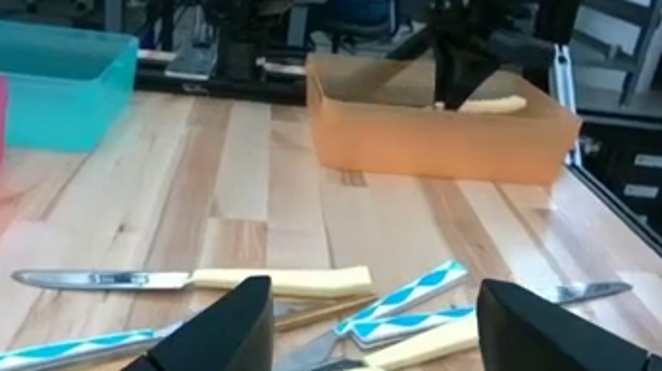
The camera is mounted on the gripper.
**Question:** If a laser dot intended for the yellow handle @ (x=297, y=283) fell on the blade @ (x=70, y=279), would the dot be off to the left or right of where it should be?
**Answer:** left

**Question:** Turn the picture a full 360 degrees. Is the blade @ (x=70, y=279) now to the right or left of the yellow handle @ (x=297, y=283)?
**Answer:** left

